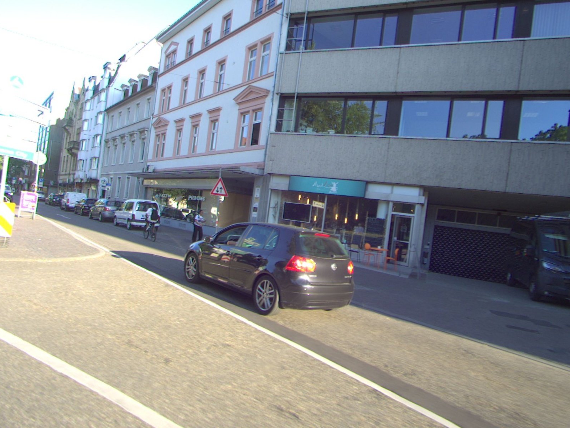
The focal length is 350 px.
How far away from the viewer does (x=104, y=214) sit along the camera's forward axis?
24403 mm

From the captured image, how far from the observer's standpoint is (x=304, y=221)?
56.7 ft

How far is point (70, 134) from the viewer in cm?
5980

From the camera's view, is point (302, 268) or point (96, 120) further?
point (96, 120)

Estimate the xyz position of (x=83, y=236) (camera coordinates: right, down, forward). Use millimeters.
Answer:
(-8091, 882, 14486)

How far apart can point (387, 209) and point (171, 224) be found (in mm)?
17129

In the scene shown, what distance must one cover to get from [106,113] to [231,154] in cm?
3047

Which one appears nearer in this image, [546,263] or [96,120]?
[546,263]

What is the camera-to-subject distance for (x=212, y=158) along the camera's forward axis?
908 inches

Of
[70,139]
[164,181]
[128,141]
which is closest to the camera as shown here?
[164,181]

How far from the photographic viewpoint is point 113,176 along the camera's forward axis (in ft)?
130

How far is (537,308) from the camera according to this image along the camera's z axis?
8.90m

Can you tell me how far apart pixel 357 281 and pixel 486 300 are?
569 cm

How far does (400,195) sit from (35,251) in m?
13.1

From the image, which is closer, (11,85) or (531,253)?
(11,85)

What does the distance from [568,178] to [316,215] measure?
33.5 feet

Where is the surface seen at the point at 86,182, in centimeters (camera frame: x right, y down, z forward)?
(-2442, -369, 4447)

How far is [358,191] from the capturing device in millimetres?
15868

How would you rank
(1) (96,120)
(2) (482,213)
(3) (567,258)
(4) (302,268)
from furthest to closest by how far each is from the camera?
(1) (96,120)
(2) (482,213)
(3) (567,258)
(4) (302,268)

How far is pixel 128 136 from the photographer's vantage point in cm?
3666

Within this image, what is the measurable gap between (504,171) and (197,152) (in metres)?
18.7

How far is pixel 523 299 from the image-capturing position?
10.1 metres

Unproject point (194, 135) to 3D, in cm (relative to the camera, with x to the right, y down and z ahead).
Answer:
(-652, -543, 2588)
